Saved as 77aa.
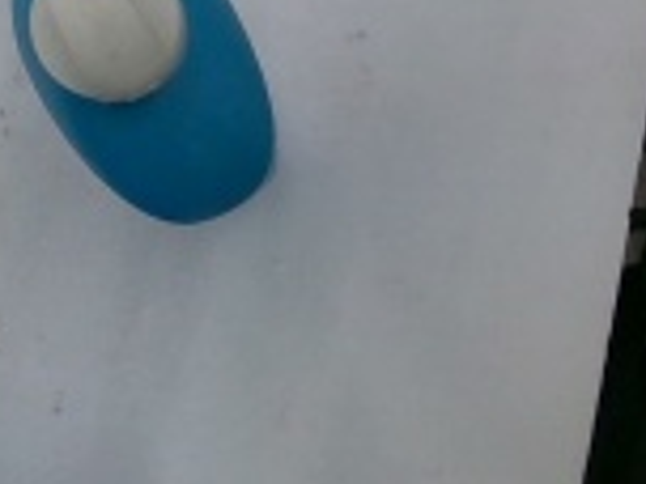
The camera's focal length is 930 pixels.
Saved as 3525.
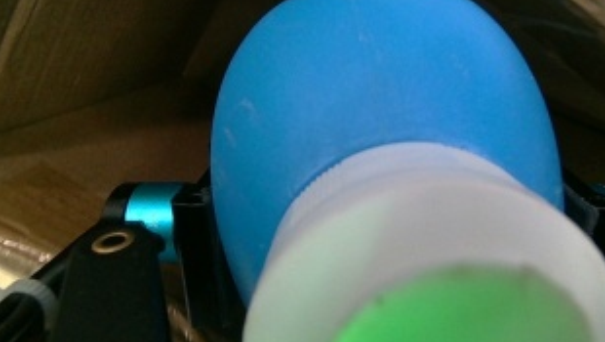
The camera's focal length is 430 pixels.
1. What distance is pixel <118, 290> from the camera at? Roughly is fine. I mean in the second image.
About 6 centimeters.
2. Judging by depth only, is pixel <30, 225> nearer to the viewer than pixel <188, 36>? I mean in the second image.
yes
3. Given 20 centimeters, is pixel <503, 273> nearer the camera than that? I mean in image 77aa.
no
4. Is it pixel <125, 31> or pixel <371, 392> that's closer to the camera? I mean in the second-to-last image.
Closer: pixel <125, 31>
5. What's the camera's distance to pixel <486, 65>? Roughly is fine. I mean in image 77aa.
Pixel <486, 65> sits about 38 centimeters away.
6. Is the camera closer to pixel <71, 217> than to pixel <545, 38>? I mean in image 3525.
no
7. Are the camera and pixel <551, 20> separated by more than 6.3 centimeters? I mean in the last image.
yes
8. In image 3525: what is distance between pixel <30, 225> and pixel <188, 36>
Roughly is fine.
Best guess: 13 centimeters.
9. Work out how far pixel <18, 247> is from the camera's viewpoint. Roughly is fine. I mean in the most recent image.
Around 10 centimeters.
